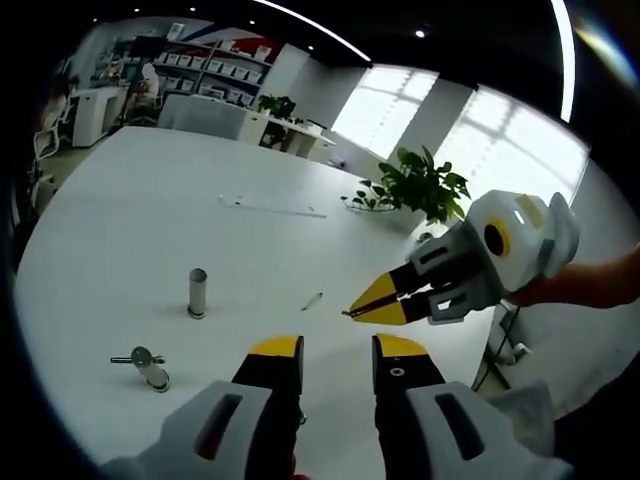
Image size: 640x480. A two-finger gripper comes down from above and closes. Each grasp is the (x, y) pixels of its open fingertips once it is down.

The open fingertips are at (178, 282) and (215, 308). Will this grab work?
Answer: Yes

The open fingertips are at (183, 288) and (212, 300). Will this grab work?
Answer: Yes

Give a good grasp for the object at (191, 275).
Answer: [[180, 292], [215, 296]]

